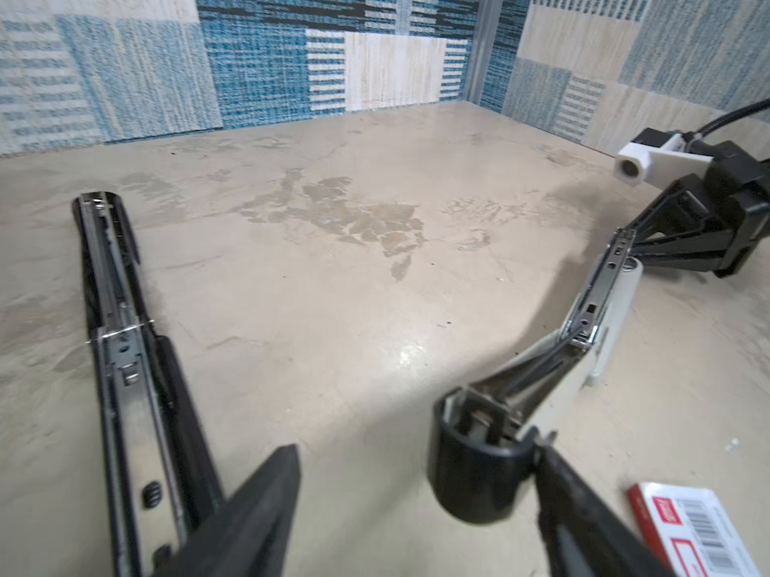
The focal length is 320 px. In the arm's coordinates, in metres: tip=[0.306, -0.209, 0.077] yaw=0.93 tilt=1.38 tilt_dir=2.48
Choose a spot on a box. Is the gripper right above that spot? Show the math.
Box: pixel (690, 533)
Spot straight below the gripper: (394, 542)
Error right in the picture ≈ 0.131 m
Error up in the picture ≈ 0.003 m
Picture right, in the arm's axes = (cos(yaw), sin(yaw)) = (cos(0.93), sin(0.93)) = (0.598, 0.802)
Picture up, in the arm's axes = (-sin(yaw), cos(yaw)) = (-0.802, 0.598)
Move = error right * picture right + error up * picture up = 0.131 * (0.598, 0.802) + 0.003 * (-0.802, 0.598) = (0.076, 0.107) m
New position = tip + move = (0.306, -0.209) + (0.076, 0.107) = (0.382, -0.102) m
Distance to move = sqrt(0.076^2 + 0.107^2) = 0.131 m
Lined up (within 0.02 m)? 0.131 >= 0.02, so no
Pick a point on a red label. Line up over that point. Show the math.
Red label: pixel (665, 506)
Spot straight below the gripper: (394, 542)
Error right in the picture ≈ 0.125 m
Error up in the picture ≈ 0.013 m
Picture right, in the arm's axes = (cos(yaw), sin(yaw)) = (cos(0.93), sin(0.93)) = (0.598, 0.802)
Picture up, in the arm's axes = (-sin(yaw), cos(yaw)) = (-0.802, 0.598)
Move = error right * picture right + error up * picture up = 0.125 * (0.598, 0.802) + 0.013 * (-0.802, 0.598) = (0.064, 0.108) m
New position = tip + move = (0.306, -0.209) + (0.064, 0.108) = (0.370, -0.101) m
Distance to move = sqrt(0.064^2 + 0.108^2) = 0.126 m
Lined up before the move (within 0.02 m)? 0.126 >= 0.02, so no
